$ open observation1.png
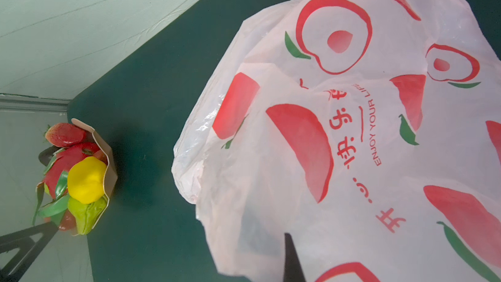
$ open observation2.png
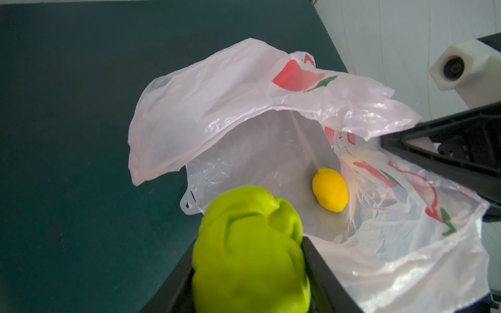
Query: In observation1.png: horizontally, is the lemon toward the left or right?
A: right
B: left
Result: B: left
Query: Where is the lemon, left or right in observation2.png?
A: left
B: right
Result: B: right
